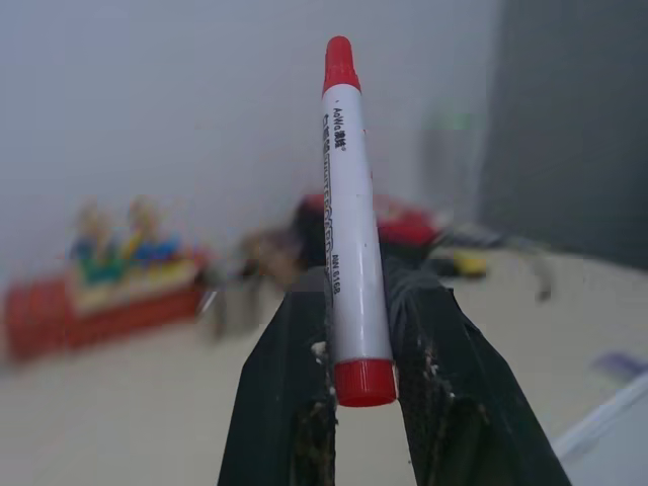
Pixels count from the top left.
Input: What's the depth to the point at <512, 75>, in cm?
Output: The camera is 88.9 centimeters from the point at <512, 75>.
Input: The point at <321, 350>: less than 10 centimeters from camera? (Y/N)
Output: Y
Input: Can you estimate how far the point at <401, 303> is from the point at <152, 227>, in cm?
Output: Close to 50.1 centimeters.
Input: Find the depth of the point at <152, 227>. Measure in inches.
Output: 20.5 inches from the camera.
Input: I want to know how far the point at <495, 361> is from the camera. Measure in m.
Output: Roughly 0.064 meters.
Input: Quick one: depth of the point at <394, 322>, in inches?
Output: It's roughly 3.4 inches from the lens.
